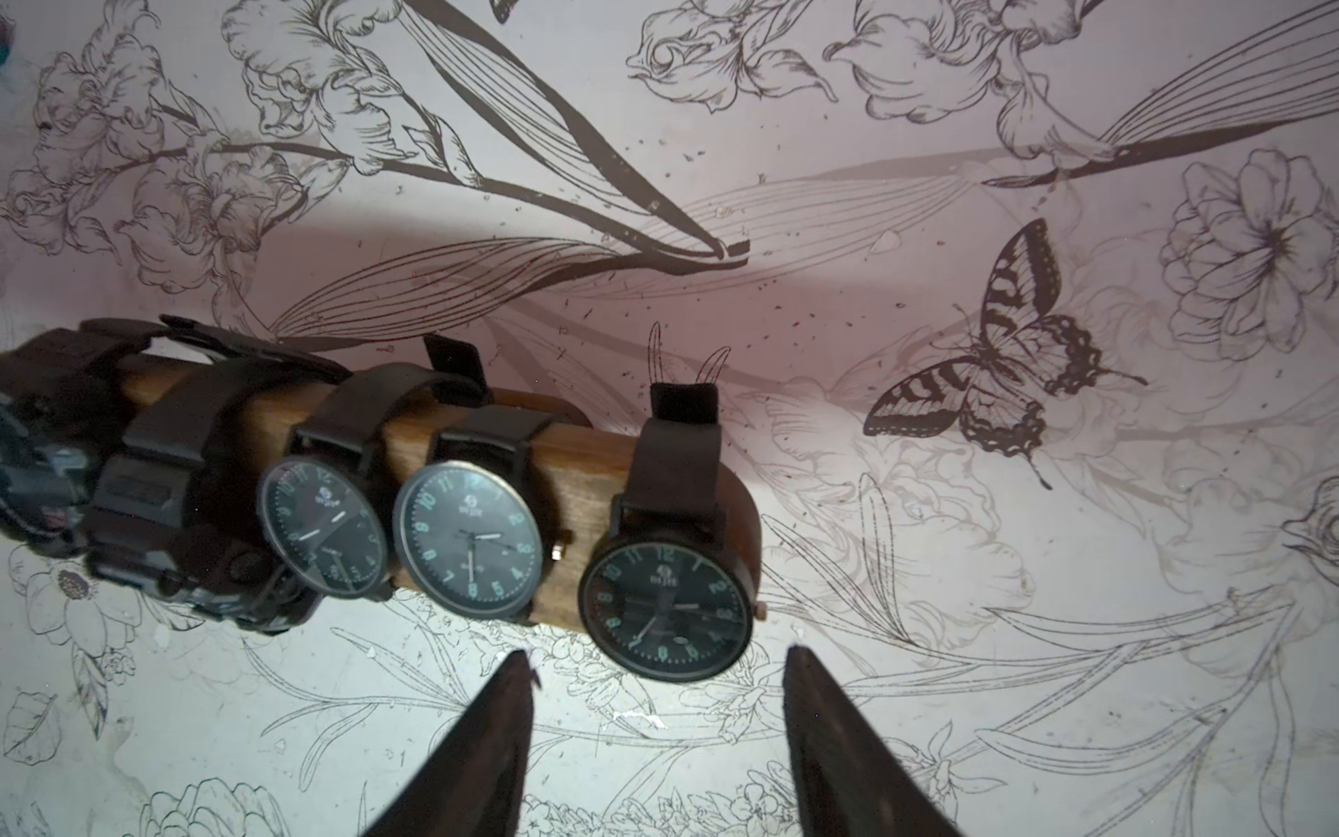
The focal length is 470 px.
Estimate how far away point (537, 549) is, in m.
0.111
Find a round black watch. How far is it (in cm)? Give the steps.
Location: (476, 521)
Edge pixels: (394, 511), (554, 511)
Size in pixels = 554 - 394 = 160 px
Real size: about 4.0 cm
Depth = focal length * real size / size in pixels = 470 * 4.0 / 160 = 11.8 cm
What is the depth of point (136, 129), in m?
0.244
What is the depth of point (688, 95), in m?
0.190
